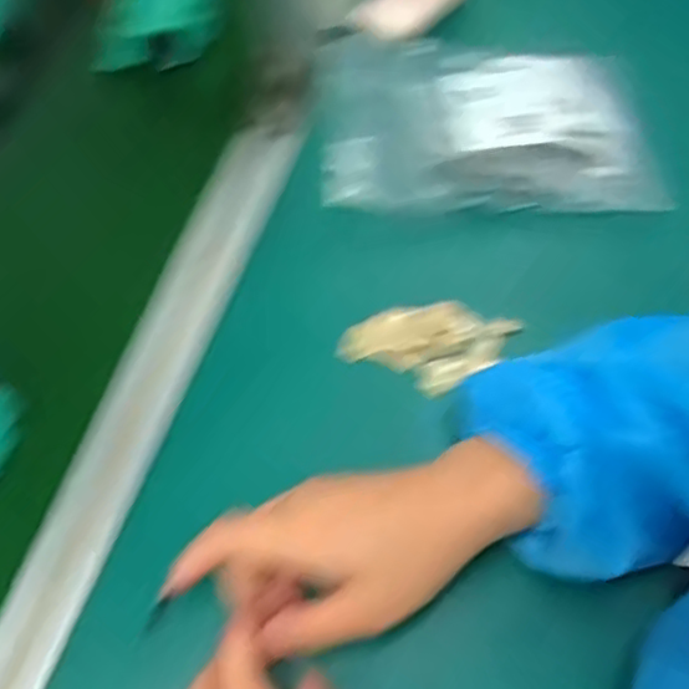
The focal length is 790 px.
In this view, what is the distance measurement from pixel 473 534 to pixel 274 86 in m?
0.35

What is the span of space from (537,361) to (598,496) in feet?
0.27

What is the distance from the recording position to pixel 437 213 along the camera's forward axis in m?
0.54

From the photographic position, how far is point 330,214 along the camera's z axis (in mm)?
518

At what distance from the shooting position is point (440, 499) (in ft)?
1.23

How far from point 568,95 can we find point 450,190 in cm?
11.5

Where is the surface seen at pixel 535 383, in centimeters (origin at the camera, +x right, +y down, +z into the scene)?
(10.0, 2.0, 41.0)

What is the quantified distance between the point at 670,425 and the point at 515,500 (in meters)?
0.09

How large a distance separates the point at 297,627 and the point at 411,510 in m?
0.07

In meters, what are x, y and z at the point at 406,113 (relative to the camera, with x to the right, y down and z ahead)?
(0.042, -0.156, 0.529)

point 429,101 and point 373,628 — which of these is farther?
point 429,101

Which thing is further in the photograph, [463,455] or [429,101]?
[429,101]

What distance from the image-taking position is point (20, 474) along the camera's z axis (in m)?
0.55

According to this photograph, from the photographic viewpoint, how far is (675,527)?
1.279ft

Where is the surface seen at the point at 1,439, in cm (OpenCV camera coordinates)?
(-18.8, 5.2, 43.6)

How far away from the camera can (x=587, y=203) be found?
0.53 meters

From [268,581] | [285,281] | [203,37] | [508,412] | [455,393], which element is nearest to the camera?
[268,581]

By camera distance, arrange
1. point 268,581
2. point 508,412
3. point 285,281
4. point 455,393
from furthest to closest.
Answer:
point 285,281
point 455,393
point 508,412
point 268,581

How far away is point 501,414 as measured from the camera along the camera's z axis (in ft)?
1.36

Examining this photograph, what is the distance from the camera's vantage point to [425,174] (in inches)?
20.84

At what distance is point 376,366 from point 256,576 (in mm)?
158

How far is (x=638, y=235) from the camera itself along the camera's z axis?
1.752 ft

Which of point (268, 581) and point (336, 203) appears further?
point (336, 203)
